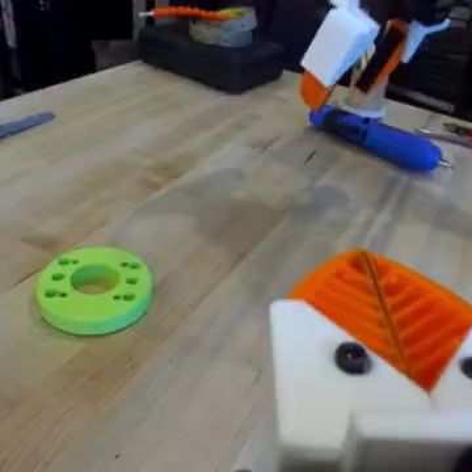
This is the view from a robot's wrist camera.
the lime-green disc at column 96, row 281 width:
86 mm
